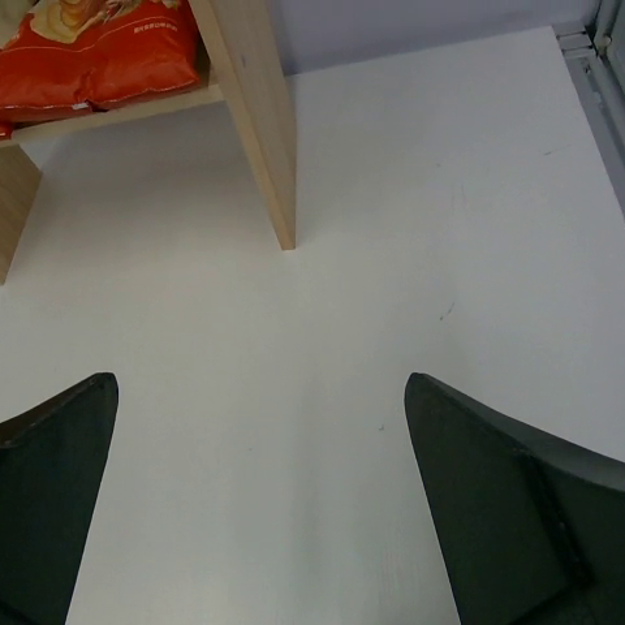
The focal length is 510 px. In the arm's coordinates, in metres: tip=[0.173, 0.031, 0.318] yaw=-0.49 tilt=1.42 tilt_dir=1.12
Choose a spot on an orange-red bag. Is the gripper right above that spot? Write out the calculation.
Orange-red bag: pixel (81, 57)
Where the gripper would land: (363, 537)
Gap right in the picture ≈ -0.151 m
Gap up in the picture ≈ 0.307 m
Picture right, in the arm's axes = (cos(yaw), sin(yaw)) = (cos(-0.49), sin(-0.49)) = (0.882, -0.471)
Picture up, in the arm's axes = (-sin(yaw), cos(yaw)) = (0.471, 0.882)
Move = gap right × picture right + gap up × picture up = -0.151 × (0.882, -0.471) + 0.307 × (0.471, 0.882) = (0.011, 0.342) m
New position = tip + move = (0.173, 0.031) + (0.011, 0.342) = (0.184, 0.373) m
Distance to move = √(0.011² + 0.342²) = 0.342 m
Lined up (within 0.02 m)? 0.342 ≥ 0.02, so no
